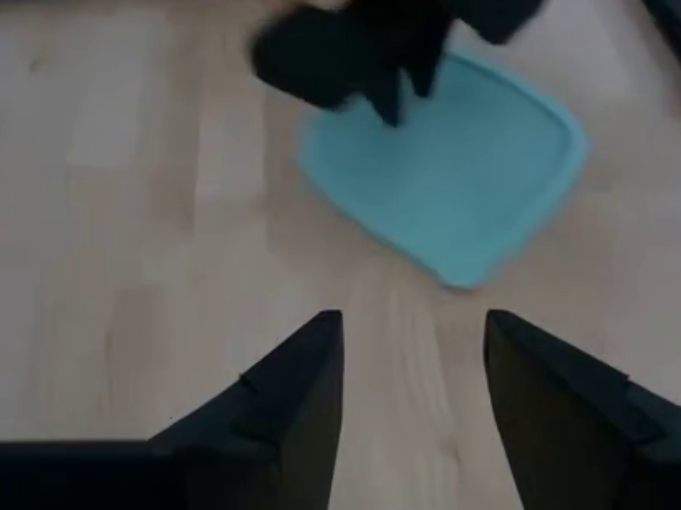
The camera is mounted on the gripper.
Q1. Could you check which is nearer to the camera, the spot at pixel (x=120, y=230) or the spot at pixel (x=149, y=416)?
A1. spot at pixel (x=149, y=416)

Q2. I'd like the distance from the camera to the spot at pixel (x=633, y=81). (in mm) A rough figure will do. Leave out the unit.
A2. 370

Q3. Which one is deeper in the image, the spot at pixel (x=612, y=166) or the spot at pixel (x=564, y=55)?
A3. spot at pixel (x=564, y=55)

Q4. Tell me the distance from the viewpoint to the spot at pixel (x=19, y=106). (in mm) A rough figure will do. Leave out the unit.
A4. 383

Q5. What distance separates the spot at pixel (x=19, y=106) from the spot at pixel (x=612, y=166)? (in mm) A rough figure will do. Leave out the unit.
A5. 404

